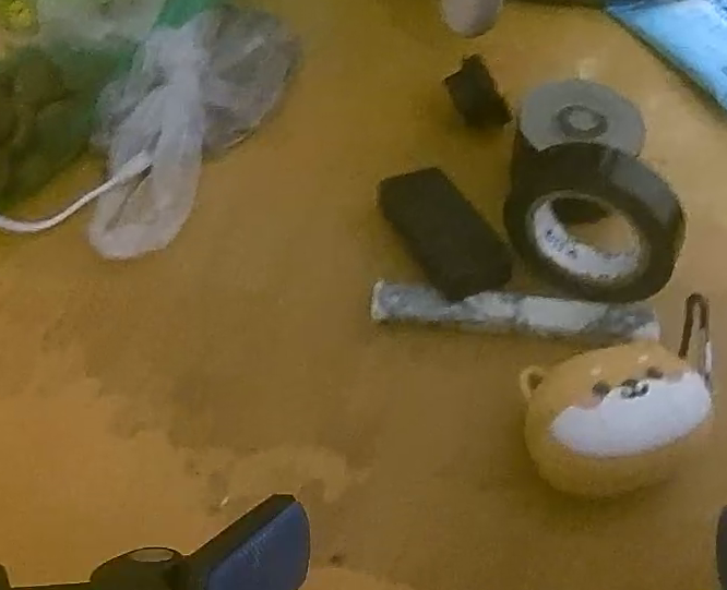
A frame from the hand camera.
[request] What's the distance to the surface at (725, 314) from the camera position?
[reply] Around 33.2 centimeters.
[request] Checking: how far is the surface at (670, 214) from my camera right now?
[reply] Around 28.6 centimeters.
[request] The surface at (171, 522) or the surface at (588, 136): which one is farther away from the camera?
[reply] The surface at (588, 136).
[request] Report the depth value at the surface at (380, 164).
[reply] Around 38.4 centimeters.
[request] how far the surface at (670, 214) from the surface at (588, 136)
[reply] Around 6.9 centimeters.
